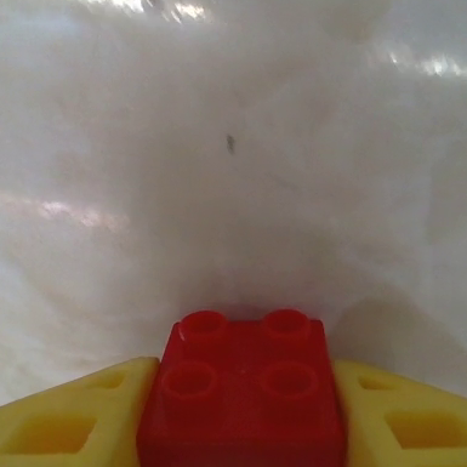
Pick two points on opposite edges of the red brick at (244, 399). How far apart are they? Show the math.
True span ≈ 3.1 cm
Edge pixels: (149, 399), (336, 399)
Span in the image = 336 - 149 = 187 px
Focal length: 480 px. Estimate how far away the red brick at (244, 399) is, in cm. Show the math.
Distance = focal length × true span / span in the image = 480 × 3.1 / 187 = 8.0 cm
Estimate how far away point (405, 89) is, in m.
0.08
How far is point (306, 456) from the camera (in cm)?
7.1
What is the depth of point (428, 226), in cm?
8.9
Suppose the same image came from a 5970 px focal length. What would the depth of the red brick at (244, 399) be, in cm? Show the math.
Distance = focal length × true span / span in the image = 5970 × 3.1 / 187 = 99.0 cm
